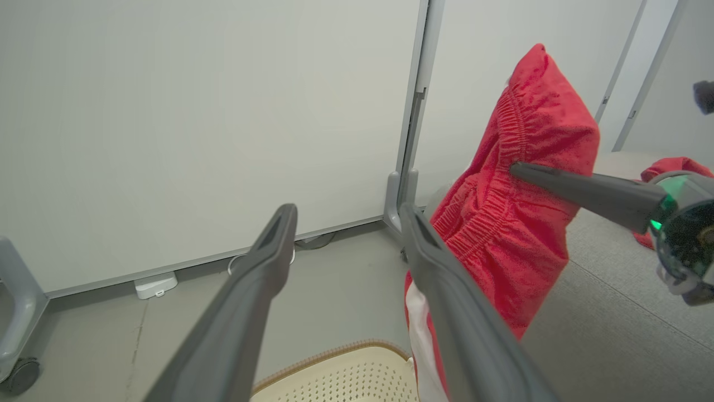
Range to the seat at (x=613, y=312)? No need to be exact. 33 cm
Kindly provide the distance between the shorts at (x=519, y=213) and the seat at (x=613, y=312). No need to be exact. 31 cm
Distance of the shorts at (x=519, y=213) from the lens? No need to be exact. 17 cm
